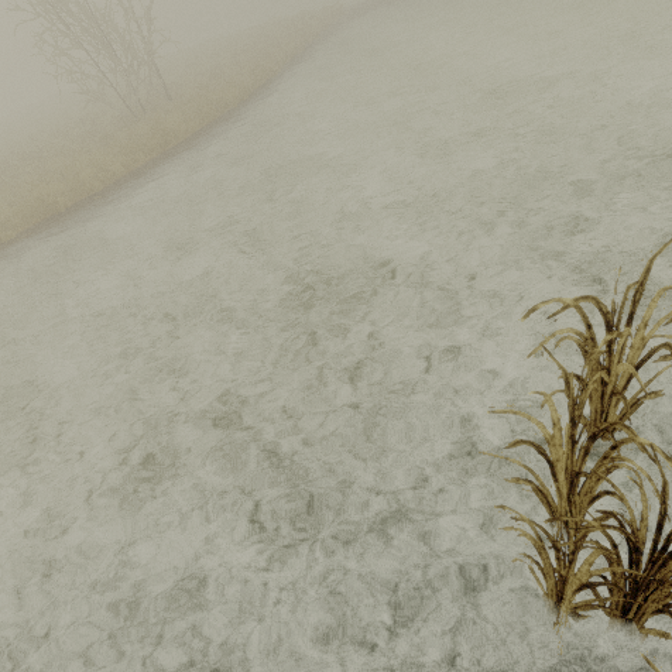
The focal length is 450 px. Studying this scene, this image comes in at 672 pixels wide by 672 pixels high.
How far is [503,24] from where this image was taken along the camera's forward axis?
16.0 metres

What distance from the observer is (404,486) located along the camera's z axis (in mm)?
3659

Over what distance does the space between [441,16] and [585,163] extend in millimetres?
17599

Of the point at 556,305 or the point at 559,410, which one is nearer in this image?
the point at 559,410

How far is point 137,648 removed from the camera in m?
3.24

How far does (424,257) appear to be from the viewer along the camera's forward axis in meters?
6.22

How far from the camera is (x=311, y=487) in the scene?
12.8 feet

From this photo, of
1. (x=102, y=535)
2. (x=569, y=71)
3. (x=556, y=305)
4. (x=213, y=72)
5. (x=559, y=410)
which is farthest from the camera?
(x=213, y=72)

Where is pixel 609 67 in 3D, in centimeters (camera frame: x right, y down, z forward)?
(580, -567, 994)

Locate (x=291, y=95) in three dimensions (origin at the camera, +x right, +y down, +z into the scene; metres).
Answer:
(-1.56, -8.42, 16.45)

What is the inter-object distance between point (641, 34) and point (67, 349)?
1403 cm

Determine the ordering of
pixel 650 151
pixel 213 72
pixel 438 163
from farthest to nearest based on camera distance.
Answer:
pixel 213 72, pixel 438 163, pixel 650 151

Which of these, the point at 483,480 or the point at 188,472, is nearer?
the point at 483,480

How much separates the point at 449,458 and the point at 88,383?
16.4ft

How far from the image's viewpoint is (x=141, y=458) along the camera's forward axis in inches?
188

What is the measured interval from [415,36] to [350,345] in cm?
1831

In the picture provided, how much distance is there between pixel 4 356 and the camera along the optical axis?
7452mm

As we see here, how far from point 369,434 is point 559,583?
2044 millimetres

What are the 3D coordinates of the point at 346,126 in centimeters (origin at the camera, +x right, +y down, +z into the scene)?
(28, -530, 1186)

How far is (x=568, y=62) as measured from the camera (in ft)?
35.8

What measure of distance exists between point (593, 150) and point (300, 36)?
21.9m

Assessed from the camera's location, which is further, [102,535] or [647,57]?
[647,57]

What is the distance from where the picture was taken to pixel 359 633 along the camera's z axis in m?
2.92
